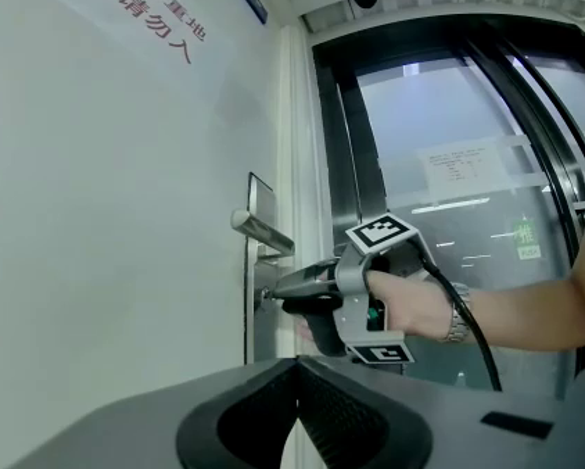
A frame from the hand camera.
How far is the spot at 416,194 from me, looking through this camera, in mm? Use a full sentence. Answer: Along the camera's viewing axis, the spot at 416,194 is 708 mm out.
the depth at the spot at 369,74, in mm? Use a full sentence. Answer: The z-distance from the camera to the spot at 369,74 is 983 mm.
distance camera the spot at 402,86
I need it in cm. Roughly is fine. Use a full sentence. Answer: The spot at 402,86 has a depth from the camera of 86 cm.
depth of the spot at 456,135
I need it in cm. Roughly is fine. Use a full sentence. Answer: The depth of the spot at 456,135 is 69 cm.
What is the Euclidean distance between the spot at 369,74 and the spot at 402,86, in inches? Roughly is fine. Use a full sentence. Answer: The real-world distance between the spot at 369,74 and the spot at 402,86 is approximately 9 in.
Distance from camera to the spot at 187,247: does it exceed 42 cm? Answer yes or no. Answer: No
